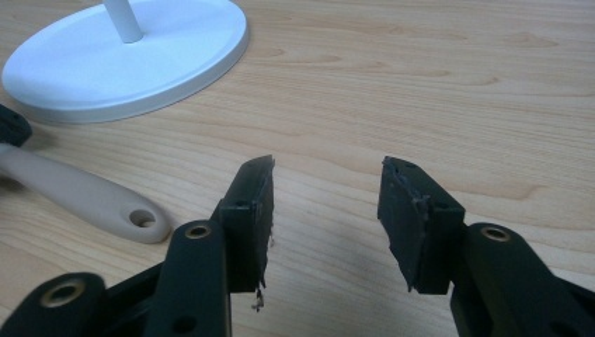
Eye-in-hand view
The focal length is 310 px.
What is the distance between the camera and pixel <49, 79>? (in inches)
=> About 9.5 inches
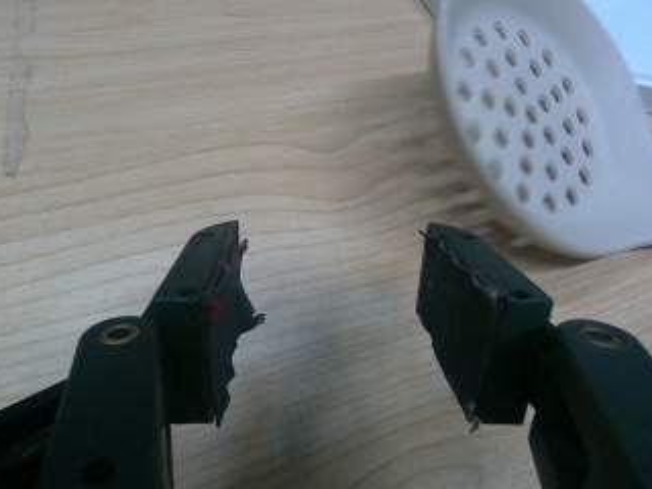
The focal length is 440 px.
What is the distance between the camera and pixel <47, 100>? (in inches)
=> About 7.0 inches
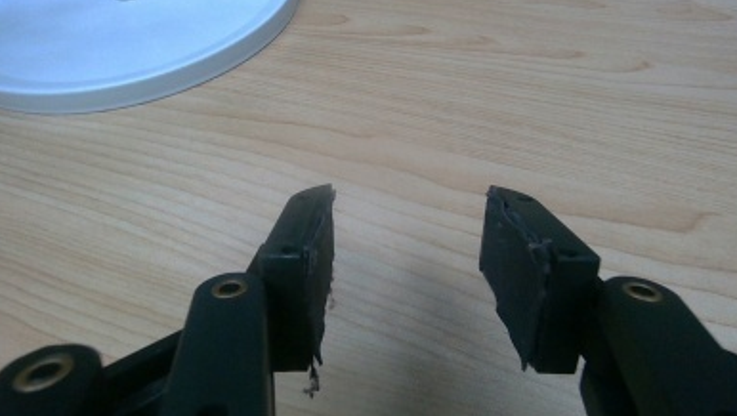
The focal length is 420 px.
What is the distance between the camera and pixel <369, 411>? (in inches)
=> About 4.6 inches
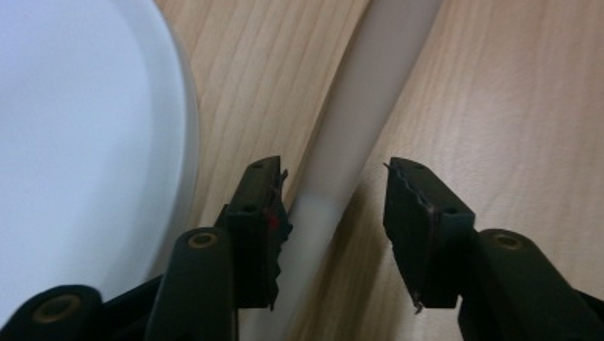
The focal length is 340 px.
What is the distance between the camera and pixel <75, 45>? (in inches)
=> About 5.0 inches
